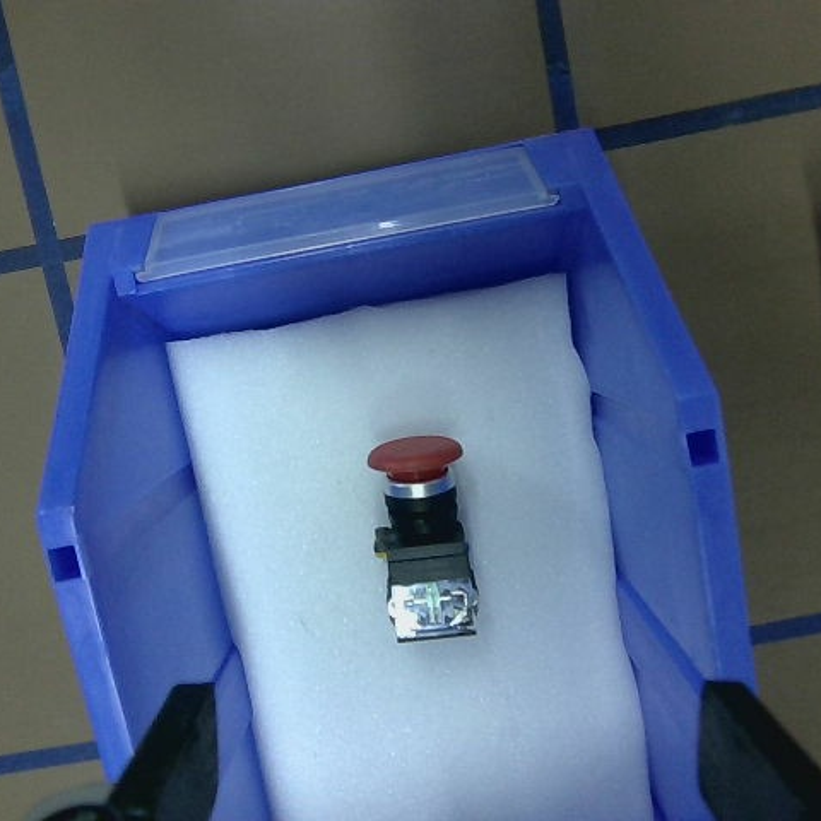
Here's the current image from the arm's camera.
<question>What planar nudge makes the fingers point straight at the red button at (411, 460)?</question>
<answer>1.0 centimeters to the left; 2.3 centimeters up</answer>
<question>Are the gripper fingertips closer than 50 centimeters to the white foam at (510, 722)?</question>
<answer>yep</answer>
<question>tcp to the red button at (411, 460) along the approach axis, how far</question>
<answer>14.6 centimeters</answer>
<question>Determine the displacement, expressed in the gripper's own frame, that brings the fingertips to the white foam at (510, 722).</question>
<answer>3.4 centimeters to the right; 10.1 centimeters down; 18.2 centimeters forward</answer>
